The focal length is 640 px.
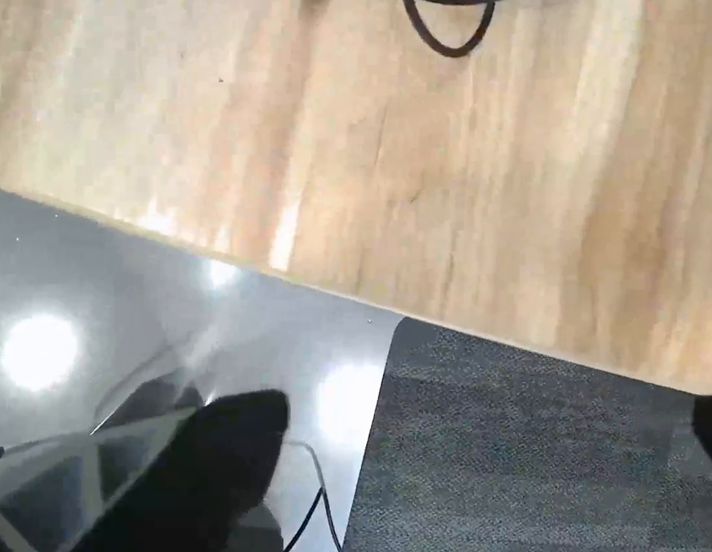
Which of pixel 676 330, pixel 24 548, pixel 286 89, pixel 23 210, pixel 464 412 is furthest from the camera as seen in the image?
pixel 464 412

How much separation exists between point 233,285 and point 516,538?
0.63 meters

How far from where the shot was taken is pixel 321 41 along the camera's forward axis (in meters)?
0.22

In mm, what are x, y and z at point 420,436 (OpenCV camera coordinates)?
(95, 251, 991)

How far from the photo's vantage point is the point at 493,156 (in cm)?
22.5

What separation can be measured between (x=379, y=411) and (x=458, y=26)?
0.82m

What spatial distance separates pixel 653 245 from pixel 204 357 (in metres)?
0.72

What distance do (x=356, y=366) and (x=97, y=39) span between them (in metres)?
0.71

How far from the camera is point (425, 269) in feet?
0.74

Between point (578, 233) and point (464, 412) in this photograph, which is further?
point (464, 412)

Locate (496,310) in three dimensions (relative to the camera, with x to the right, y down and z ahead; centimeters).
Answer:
(5.0, 1.3, 22.9)

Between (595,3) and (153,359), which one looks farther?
(153,359)

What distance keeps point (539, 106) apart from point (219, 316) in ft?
2.29

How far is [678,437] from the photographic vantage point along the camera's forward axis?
41.26 inches

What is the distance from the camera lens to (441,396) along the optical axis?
98.8 cm

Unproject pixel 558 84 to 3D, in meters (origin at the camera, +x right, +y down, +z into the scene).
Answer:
(0.074, -0.073, 0.225)

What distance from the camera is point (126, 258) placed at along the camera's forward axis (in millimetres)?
850

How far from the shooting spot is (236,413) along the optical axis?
0.10 metres

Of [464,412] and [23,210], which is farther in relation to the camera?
[464,412]

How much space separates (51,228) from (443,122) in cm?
74.7

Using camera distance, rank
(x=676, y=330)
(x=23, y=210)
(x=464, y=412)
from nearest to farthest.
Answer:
(x=676, y=330)
(x=23, y=210)
(x=464, y=412)

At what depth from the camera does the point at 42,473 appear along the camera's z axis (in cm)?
8.0

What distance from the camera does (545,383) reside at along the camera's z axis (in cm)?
100.6
